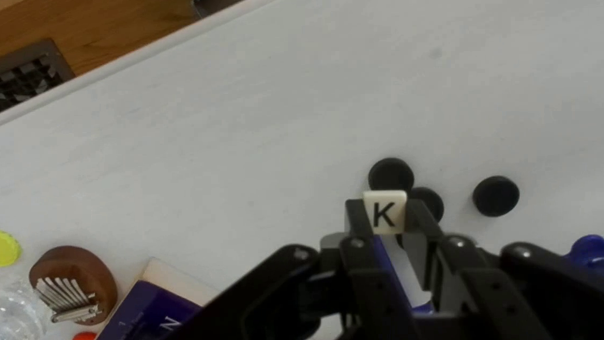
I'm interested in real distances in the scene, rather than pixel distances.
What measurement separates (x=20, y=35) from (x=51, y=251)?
2.645ft

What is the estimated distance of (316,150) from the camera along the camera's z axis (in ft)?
0.898

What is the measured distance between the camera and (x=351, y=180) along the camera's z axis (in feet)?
0.932

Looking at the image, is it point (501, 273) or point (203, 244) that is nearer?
point (501, 273)

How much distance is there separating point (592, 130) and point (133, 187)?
1.061ft

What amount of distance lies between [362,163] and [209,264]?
0.486 feet

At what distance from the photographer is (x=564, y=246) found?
1.009 ft

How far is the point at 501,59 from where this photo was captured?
0.244 m

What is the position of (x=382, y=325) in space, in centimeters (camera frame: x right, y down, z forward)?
(1.7, 3.3, 8.2)

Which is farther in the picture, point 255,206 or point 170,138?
point 255,206

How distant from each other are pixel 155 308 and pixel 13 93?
2.962 ft

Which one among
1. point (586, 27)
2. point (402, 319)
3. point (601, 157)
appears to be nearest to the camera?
point (402, 319)

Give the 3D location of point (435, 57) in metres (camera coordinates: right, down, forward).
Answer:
(0.083, -0.070, 0.244)

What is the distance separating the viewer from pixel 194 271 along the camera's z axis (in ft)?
1.059

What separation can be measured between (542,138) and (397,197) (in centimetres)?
16.1

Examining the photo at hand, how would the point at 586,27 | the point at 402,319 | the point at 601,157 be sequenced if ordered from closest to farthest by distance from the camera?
the point at 402,319, the point at 586,27, the point at 601,157

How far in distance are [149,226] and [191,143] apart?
0.079 m

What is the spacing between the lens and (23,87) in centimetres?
94.5

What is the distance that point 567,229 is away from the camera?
0.301 m

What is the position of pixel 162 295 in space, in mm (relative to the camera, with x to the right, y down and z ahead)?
(-109, 98, 309)

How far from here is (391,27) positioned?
237 mm

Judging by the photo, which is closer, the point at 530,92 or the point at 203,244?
the point at 530,92

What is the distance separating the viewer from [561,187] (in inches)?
11.15
